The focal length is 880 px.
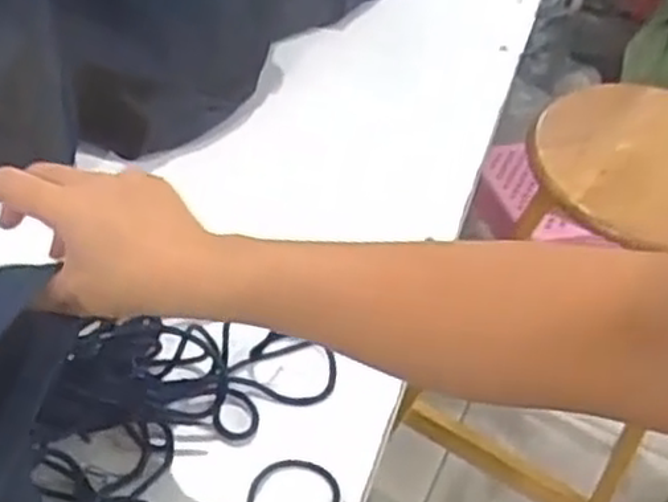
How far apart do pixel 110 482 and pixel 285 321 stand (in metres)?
0.170

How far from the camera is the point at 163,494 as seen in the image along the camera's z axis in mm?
525

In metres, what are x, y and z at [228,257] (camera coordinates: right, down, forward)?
(-0.056, 0.004, 0.451)

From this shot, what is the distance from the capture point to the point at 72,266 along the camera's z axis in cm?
43.5

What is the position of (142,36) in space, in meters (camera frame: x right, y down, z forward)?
(-0.163, -0.180, 0.733)

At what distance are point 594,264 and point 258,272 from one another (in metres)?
0.155

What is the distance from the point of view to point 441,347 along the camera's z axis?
1.406 feet

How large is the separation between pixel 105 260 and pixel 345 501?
22.8 centimetres

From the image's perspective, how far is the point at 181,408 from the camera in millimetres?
576

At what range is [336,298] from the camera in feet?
1.455

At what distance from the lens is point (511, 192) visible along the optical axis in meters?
1.573

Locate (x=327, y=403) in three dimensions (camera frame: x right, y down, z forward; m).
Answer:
(-0.006, 0.102, 0.590)

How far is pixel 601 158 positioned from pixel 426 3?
10.27 inches

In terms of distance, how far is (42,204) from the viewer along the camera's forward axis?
443 mm

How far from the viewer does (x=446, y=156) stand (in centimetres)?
85.9

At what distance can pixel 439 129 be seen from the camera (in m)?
0.880
